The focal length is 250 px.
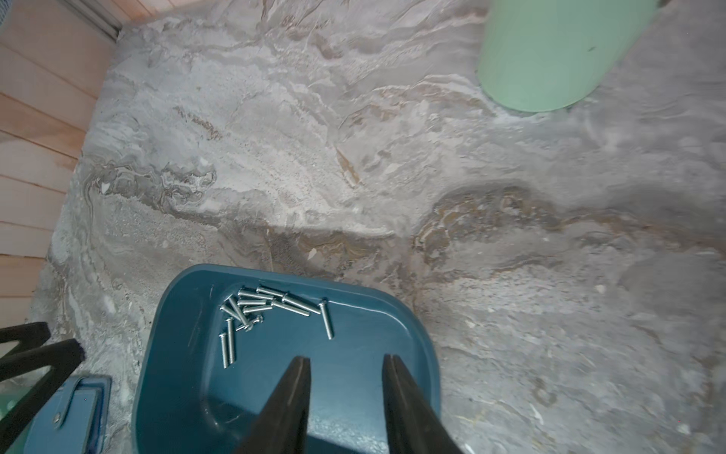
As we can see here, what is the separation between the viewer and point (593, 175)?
0.208 meters

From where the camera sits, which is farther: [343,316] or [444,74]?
[444,74]

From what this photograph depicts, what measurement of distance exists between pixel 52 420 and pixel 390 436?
47.0cm

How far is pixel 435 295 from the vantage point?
22.5cm

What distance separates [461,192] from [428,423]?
8.10 inches

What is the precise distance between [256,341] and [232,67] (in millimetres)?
354

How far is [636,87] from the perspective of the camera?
211mm

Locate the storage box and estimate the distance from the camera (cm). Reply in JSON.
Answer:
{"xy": [184, 354], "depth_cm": 25.2}

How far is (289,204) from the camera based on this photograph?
0.293m

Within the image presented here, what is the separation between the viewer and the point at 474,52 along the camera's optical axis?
10.31 inches

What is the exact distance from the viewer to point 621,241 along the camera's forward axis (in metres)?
0.193

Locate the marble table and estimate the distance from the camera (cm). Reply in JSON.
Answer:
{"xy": [314, 157], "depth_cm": 29.6}

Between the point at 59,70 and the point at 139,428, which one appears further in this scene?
the point at 59,70

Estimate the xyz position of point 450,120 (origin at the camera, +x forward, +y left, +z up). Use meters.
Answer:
(0.254, -0.102, 0.097)

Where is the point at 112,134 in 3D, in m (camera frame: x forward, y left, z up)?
(0.434, 0.405, 0.144)

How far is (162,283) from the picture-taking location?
12.91 inches

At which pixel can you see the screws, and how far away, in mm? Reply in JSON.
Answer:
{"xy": [253, 303], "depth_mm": 273}

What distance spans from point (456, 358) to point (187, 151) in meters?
0.409

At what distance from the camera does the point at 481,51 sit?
240 mm

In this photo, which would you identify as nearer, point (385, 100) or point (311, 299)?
point (311, 299)
